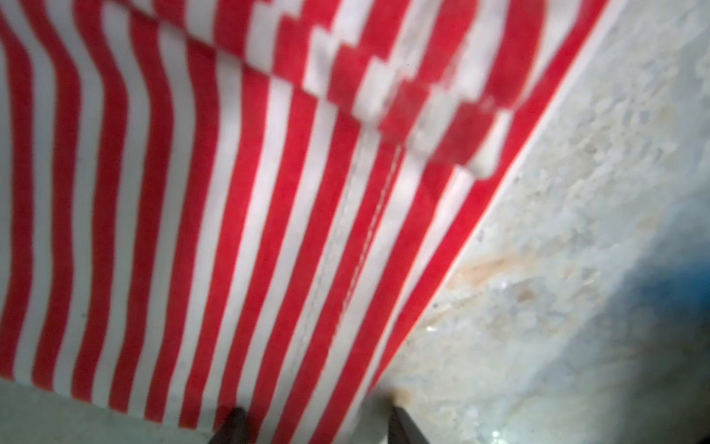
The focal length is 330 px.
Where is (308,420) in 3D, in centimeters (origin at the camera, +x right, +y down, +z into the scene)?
(-1.3, 5.1, 8.7)

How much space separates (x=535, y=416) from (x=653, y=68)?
8.9 centimetres

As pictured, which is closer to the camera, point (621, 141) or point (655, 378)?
point (621, 141)

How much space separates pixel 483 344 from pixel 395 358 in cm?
2.4

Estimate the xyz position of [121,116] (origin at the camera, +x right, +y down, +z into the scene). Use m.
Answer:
(-0.048, -0.020, 0.062)

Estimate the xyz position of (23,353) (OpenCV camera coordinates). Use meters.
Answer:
(-0.087, 0.032, 0.075)

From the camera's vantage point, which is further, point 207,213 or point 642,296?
point 642,296

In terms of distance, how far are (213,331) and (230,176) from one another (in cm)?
3.8

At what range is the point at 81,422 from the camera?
90mm

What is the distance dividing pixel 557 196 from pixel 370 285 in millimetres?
47

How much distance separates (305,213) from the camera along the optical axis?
73 mm

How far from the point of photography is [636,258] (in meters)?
0.089

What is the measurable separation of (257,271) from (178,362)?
34 millimetres

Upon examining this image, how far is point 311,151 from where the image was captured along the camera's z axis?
6.9cm

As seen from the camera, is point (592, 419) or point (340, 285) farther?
point (592, 419)

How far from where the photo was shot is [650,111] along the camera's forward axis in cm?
7.7

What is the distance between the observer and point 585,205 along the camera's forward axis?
83 mm

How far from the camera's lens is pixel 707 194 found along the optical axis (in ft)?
0.278

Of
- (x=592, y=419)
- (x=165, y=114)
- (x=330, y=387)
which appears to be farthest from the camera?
(x=592, y=419)

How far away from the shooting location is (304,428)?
0.088 metres

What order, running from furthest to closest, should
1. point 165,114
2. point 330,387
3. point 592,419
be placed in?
point 592,419 > point 330,387 > point 165,114

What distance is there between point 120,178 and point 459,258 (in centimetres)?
7.9

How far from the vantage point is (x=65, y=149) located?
6.3cm
